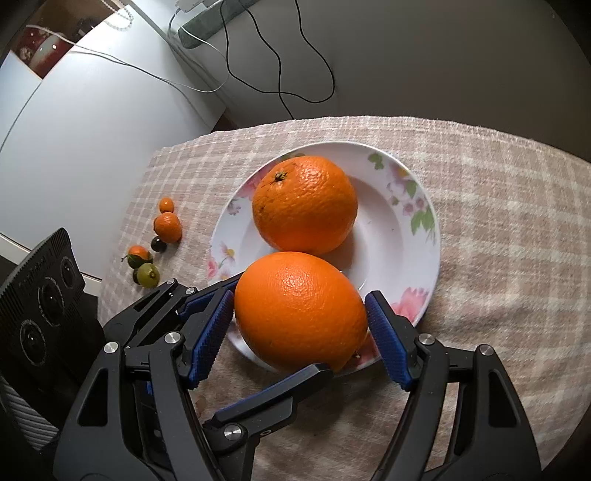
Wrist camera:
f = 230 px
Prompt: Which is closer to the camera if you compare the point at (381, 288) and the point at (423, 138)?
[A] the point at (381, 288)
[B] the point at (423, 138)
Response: [A] the point at (381, 288)

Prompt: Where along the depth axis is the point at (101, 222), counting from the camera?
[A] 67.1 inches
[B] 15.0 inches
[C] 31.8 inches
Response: [B] 15.0 inches

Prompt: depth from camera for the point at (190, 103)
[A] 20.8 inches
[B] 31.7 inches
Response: [A] 20.8 inches

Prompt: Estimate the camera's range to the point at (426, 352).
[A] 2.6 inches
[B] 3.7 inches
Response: [A] 2.6 inches

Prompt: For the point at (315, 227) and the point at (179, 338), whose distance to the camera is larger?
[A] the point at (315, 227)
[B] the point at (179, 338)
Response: [A] the point at (315, 227)

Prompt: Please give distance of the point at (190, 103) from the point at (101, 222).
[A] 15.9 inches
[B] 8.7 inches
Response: [A] 15.9 inches

